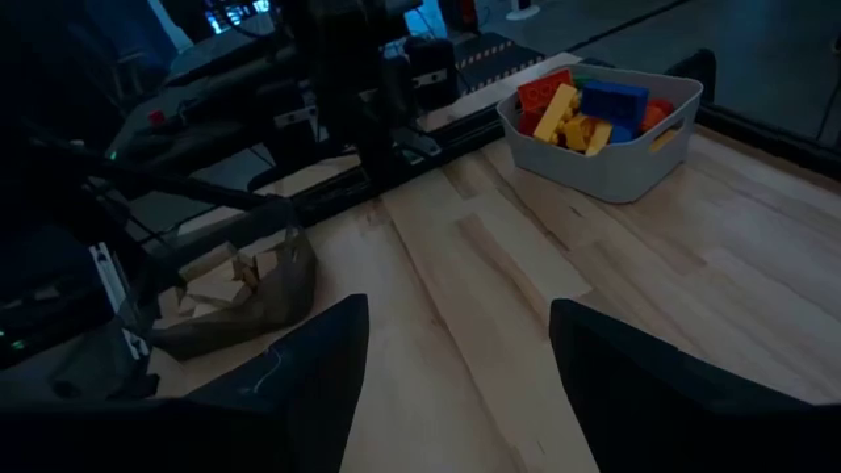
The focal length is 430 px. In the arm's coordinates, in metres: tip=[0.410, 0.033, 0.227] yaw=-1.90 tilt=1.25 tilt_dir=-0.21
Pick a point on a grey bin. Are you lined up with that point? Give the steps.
Grey bin: pixel (598, 125)
Where the gripper would land, going straight down: below the picture
Gap right in the picture: about 0.130 m
Gap up in the picture: about 0.369 m
Picture right, in the arm's axes = (cos(yaw), sin(yaw)) = (cos(-1.90), sin(-1.90)) = (-0.323, -0.946)
Picture up, in the arm's axes = (-sin(yaw), cos(yaw)) = (0.946, -0.323)
Move = gap right * picture right + gap up * picture up = 0.130 * (-0.323, -0.946) + 0.369 * (0.946, -0.323) = (0.307, -0.242) m
Target = tip + move = (0.410, 0.033) + (0.307, -0.242) = (0.717, -0.209) m
Length of the move = sqrt(0.307^2 + (-0.242)^2) = 0.391 m
Lined up (within 0.02 m)? 0.391 >= 0.02, so no
